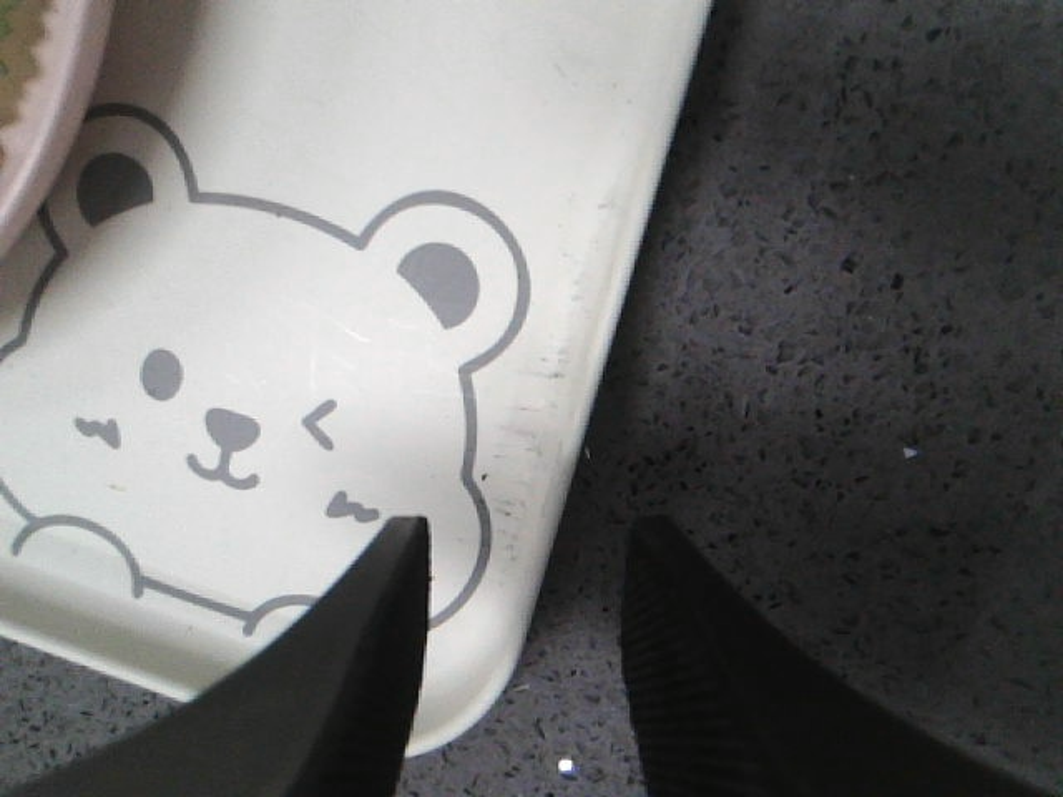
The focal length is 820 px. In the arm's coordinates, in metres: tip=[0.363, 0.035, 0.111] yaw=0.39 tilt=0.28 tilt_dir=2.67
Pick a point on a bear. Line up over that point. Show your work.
Bear: at (238, 372)
Going straight down, the gripper lands at: (564, 497)
Error right in the picture ≈ -0.067 m
Error up in the picture ≈ 0.020 m
Picture right, in the arm's axes = (cos(yaw), sin(yaw)) = (cos(0.39), sin(0.39)) = (0.925, 0.380)
Picture up, in the arm's axes = (-sin(yaw), cos(yaw)) = (-0.380, 0.925)
Move = error right × picture right + error up × picture up = -0.067 × (0.925, 0.380) + 0.020 × (-0.380, 0.925) = (-0.070, -0.007) m
Goal = tip + move = (0.363, 0.035) + (-0.070, -0.007) = (0.293, 0.028) m
Length of the move = √((-0.070)² + (-0.007)²) = 0.070 m
Lined up before the move (within 0.02 m)? 0.070 ≥ 0.02, so no
